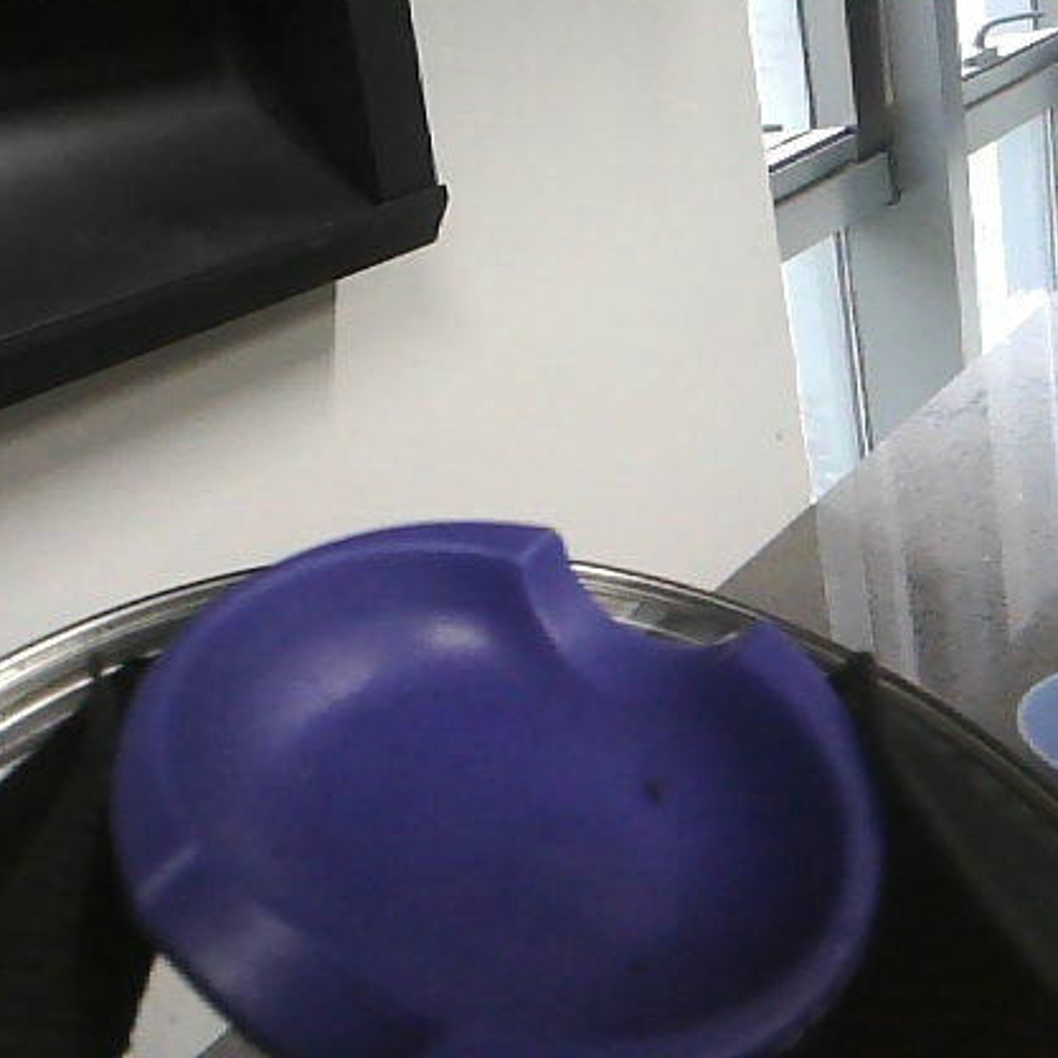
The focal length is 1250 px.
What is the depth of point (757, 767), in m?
0.092
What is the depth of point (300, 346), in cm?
54.5
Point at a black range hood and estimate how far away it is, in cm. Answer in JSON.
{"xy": [41, 107], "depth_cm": 42.6}
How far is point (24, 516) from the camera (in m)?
0.455
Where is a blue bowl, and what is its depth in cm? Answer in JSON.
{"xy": [440, 815], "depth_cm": 9.3}
